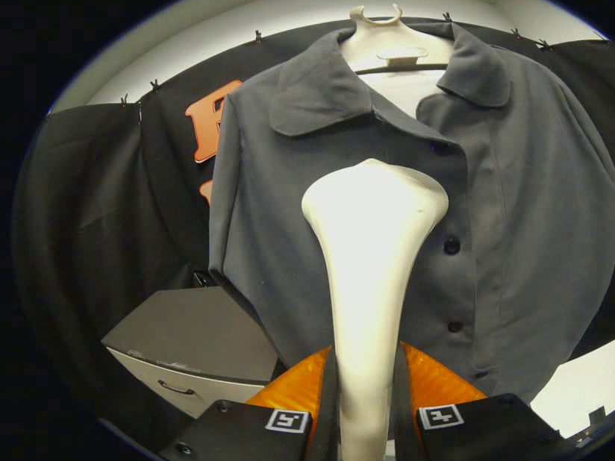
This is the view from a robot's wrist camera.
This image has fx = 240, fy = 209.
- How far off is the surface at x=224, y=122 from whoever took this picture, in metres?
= 0.235
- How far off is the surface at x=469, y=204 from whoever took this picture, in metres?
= 0.176
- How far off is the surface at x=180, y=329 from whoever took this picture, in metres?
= 0.428
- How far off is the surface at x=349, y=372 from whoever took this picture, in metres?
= 0.106
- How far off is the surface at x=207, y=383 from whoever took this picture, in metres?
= 0.288
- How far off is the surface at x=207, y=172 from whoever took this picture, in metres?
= 0.969
